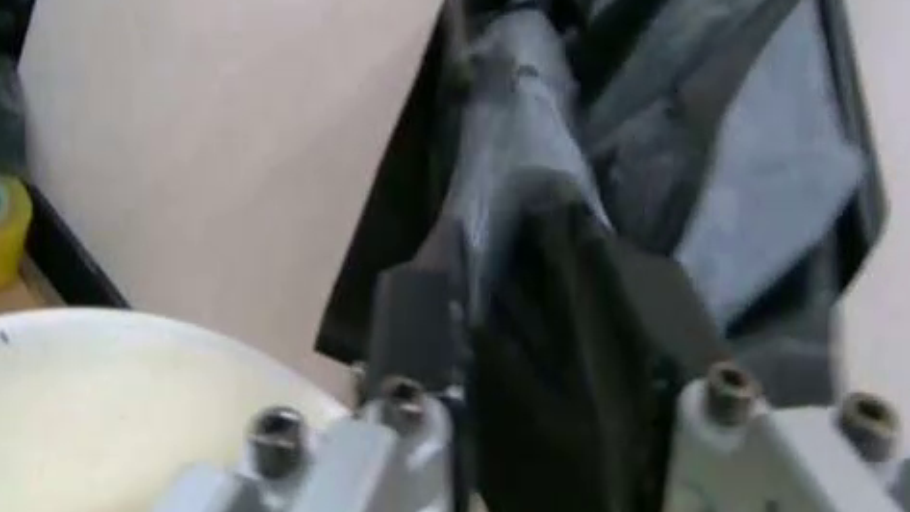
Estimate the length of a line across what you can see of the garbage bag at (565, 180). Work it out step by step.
Actual size: about 26.9 cm
Edges: (395, 133), (858, 262)
Size in pixels = sqrt((858 - 395)^2 + (262 - 133)^2) = 481 px
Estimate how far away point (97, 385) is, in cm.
26.5
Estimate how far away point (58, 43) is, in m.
0.661
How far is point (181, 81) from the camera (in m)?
0.596
